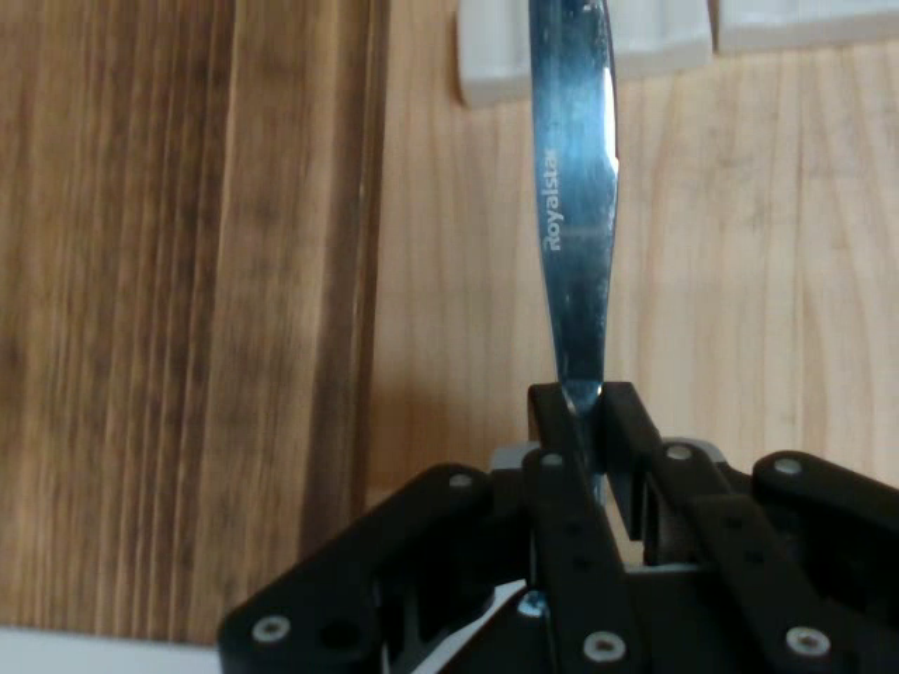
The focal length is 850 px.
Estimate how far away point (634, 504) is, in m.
0.160
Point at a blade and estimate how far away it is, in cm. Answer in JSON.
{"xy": [572, 70], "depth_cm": 17.6}
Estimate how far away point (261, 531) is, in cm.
27.1
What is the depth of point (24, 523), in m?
0.286
